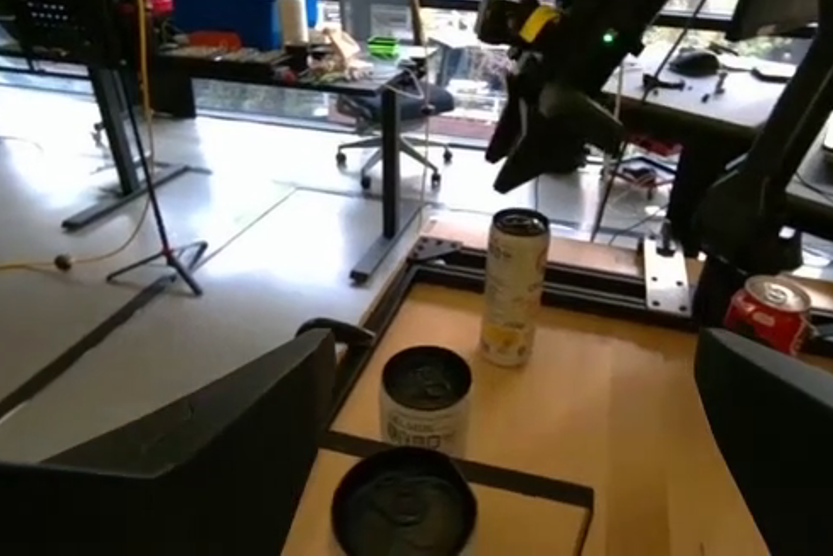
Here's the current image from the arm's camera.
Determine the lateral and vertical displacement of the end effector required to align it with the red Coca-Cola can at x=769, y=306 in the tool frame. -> right by 25.7 cm, down by 14.7 cm
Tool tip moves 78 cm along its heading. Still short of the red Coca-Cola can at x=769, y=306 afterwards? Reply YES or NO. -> NO
